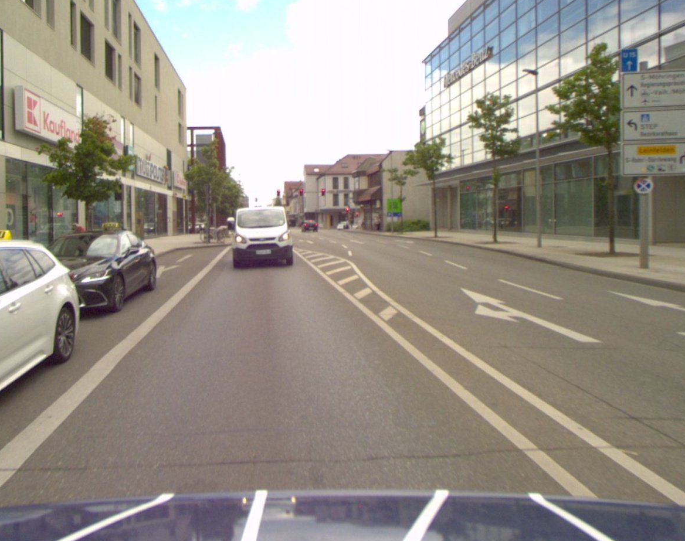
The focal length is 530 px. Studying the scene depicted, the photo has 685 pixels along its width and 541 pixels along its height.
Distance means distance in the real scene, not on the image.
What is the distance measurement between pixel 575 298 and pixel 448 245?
2077cm

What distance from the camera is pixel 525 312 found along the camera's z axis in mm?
9934

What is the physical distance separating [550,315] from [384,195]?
2021 inches

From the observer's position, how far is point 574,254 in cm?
2302

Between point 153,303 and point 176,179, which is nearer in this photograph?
point 153,303

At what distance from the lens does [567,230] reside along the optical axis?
102 feet

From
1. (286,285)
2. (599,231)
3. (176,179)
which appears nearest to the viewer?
(286,285)

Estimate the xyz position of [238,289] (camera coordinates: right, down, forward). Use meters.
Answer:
(-2.57, 0.45, 12.56)

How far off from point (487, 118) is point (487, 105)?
2.85 ft

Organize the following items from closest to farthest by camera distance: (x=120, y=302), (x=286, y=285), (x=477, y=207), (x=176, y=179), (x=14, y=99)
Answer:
(x=120, y=302)
(x=286, y=285)
(x=14, y=99)
(x=477, y=207)
(x=176, y=179)

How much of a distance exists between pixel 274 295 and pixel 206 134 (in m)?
53.8

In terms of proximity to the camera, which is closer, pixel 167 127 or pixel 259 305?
pixel 259 305

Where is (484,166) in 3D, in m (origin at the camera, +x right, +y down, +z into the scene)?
(9.96, -7.78, 40.86)

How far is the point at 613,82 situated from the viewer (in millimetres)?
19066

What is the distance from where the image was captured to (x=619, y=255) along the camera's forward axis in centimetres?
2227

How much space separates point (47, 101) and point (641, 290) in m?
20.5

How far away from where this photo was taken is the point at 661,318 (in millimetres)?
10015

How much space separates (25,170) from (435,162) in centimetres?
2916

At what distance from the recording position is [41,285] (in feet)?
17.7

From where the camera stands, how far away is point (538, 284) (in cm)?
1447

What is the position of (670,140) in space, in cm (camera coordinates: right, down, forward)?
(848, -352, 1542)

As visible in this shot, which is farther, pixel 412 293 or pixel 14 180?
pixel 14 180

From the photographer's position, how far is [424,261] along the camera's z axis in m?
21.1
